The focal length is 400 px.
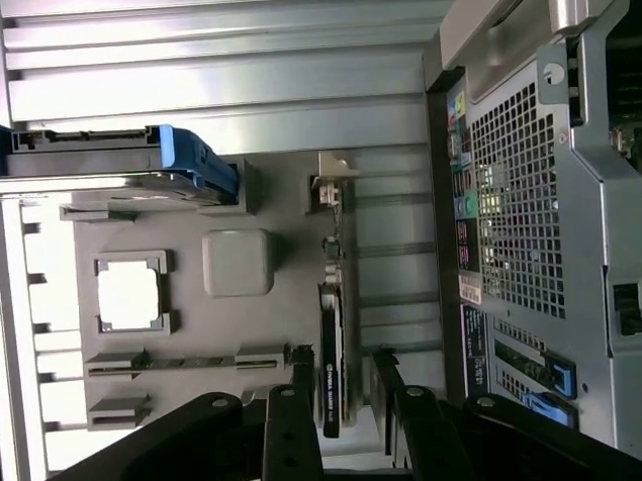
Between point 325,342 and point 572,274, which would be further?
point 325,342

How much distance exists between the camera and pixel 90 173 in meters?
0.157

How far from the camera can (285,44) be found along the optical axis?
1.026 ft

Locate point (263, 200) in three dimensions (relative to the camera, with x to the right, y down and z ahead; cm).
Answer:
(-4.5, -3.1, 30.9)

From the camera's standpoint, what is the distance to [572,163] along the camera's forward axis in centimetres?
16.3

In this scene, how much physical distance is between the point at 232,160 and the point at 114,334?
0.157m

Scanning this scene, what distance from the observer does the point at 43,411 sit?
1.045ft

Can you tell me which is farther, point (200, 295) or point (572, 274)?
point (200, 295)

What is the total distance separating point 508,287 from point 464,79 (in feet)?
0.462

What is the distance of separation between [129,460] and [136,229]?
10.19 inches

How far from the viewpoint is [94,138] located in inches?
6.21

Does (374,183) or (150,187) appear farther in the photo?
(374,183)

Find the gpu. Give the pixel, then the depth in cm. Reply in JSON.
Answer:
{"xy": [331, 330], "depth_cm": 23.4}

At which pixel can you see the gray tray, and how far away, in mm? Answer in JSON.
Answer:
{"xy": [199, 330], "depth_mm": 308}

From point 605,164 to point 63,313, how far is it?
0.368 metres

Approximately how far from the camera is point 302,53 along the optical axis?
1.027 ft

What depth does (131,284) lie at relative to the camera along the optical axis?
290 millimetres

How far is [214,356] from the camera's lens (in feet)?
1.012

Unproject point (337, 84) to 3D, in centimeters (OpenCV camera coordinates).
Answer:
(1.3, -12.3, 31.3)
